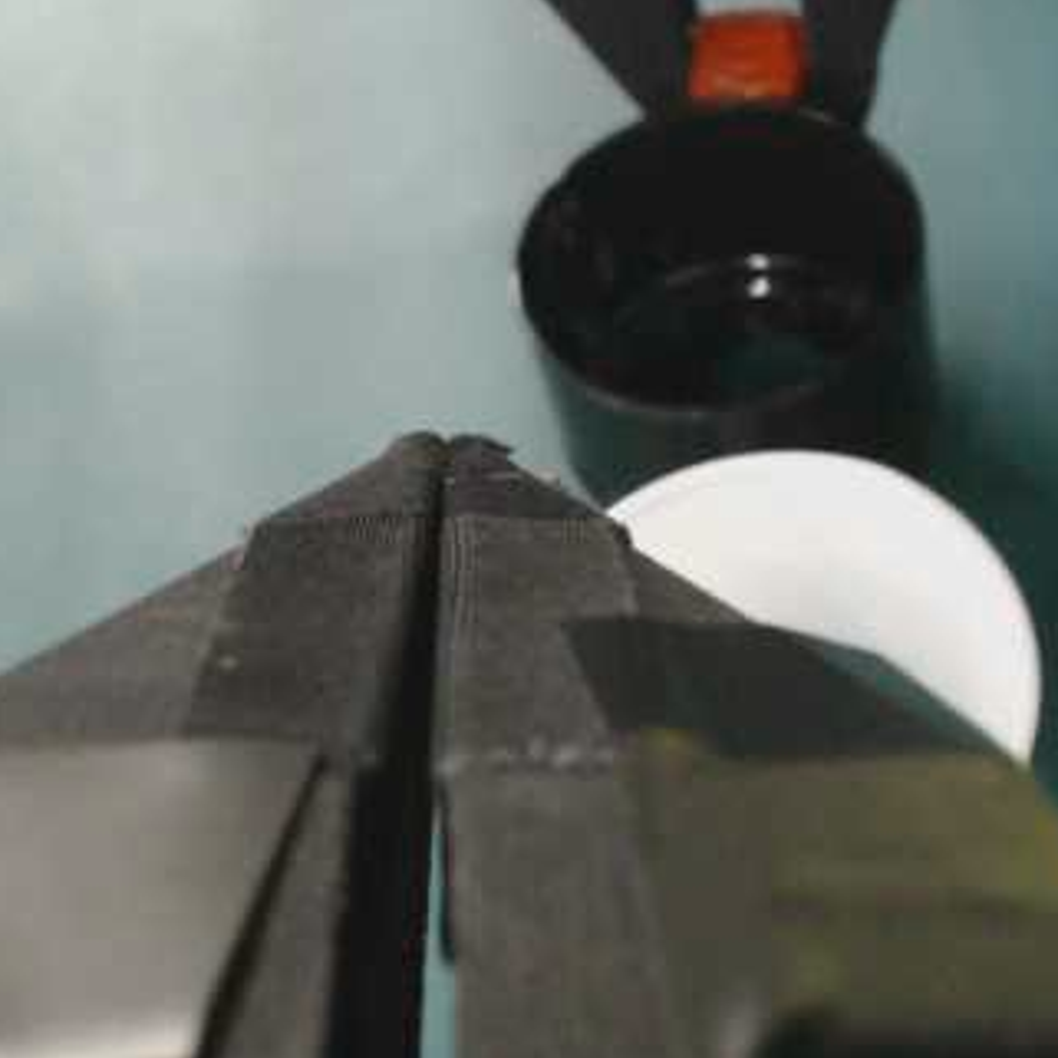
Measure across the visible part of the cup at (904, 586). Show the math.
Physical span ≈ 6.5 cm
Edges: (684, 470), (1039, 658)
Span in pixels = √((1039 - 684)² + (658 - 470)²) = 402 px
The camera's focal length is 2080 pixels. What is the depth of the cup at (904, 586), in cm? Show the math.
Depth = focal length · physical span / span in pixels = 2080 · 6.5 / 402 = 33.6 cm
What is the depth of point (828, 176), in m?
0.377
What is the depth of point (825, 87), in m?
0.376
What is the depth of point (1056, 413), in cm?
40.6
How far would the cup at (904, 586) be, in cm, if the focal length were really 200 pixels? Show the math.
Depth = focal length · physical span / span in pixels = 200 · 6.5 / 402 = 3.2 cm
